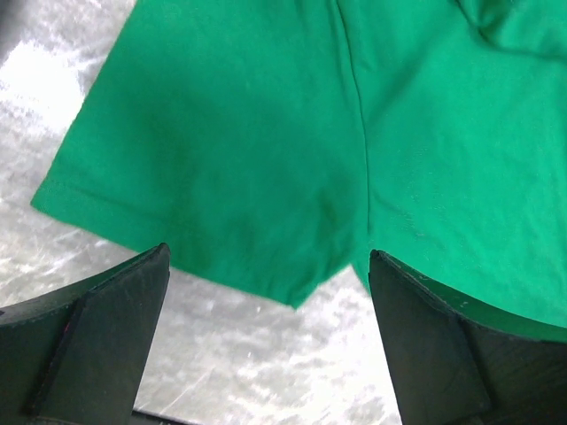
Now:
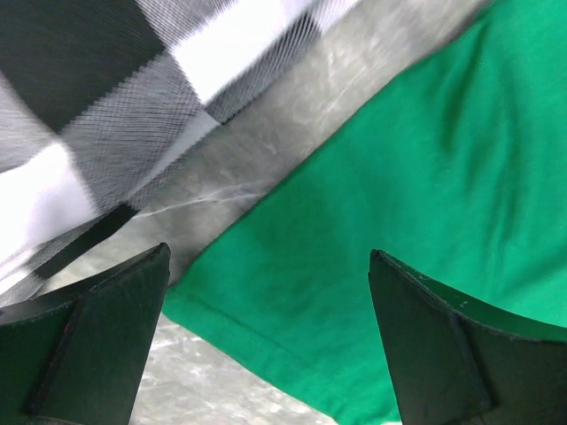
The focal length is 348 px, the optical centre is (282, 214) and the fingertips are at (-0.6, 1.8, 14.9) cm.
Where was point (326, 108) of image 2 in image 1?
out of view
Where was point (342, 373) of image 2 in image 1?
[258, 245]
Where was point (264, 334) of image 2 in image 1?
[164, 217]
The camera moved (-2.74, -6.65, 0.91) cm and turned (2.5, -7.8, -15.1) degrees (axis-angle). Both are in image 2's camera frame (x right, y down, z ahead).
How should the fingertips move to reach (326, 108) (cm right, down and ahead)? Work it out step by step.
In image 1: out of view, so can't triangulate
Estimated depth ~ 13.3 cm
Right of the camera = (x - centre x) * depth / focal length = (326 - 282) * 13.3 / 348 = 1.7 cm
Down from the camera = (y - centre y) * depth / focal length = (108 - 214) * 13.3 / 348 = -4.1 cm
Offset = (right, down, depth) - fingertips = (1.7, -4.1, 13.3) - (-0.6, 1.8, 14.9) = (2.3, -5.9, -1.6) cm
Between the fingers? no
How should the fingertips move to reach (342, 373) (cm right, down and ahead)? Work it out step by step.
In image 1: (258, 245)
Lens distortion: small
With the camera's turn undone = (258, 245) rotated by (-2.5, 7.8, 15.1) degrees = (296, 259)
Disparity in y = 259 - 373 = -114 px
Pixels from centre = 259 - 214 = 45 px
Depth = (focal length * move down - pixels from centre * move ahead) / disparity = (348 * (-6.65) - 45 * 0.91) / (-114) = (-2314.2 - 40.95) / (-114) = -2355.15 / (-114) = 20.7 cm
Right of the camera = (x - centre x) * depth / focal length = (342 - 282) * 20.7 / 348 = 3.6 cm
Down from the camera = (y - centre y) * depth / focal length = (373 - 214) * 20.7 / 348 = 9.5 cm
Offset = (right, down, depth) - fingertips = (3.6, 9.5, 20.7) - (-0.6, 1.8, 14.9) = (4.2, 7.7, 5.8) cm
Between the fingers? no
